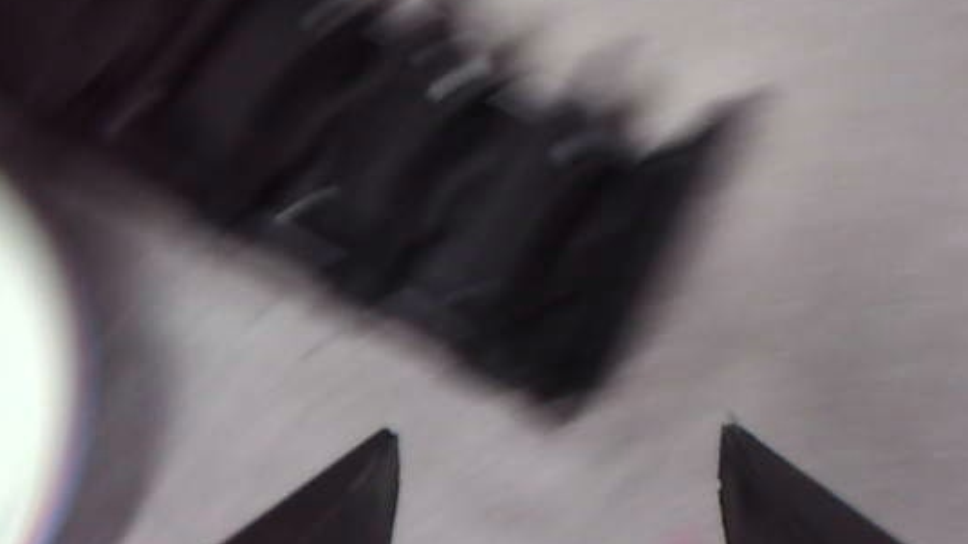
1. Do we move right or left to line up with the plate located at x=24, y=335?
Left
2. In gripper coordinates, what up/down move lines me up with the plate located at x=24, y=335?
Down: 54 millimeters
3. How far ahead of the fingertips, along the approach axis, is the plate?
150 millimeters
